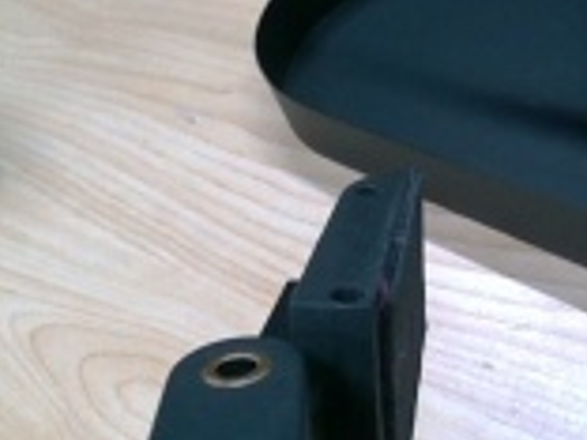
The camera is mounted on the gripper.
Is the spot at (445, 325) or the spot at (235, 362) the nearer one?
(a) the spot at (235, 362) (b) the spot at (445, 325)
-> (a) the spot at (235, 362)
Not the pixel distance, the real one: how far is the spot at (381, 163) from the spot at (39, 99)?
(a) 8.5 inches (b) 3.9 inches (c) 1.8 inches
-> (a) 8.5 inches
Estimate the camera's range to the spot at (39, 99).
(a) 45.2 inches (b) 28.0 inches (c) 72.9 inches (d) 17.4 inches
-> (d) 17.4 inches
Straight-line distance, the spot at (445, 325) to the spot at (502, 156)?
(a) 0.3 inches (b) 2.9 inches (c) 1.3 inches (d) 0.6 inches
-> (b) 2.9 inches
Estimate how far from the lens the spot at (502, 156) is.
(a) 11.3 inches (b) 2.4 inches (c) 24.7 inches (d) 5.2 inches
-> (a) 11.3 inches
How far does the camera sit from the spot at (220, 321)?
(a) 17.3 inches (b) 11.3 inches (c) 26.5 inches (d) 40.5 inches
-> (b) 11.3 inches
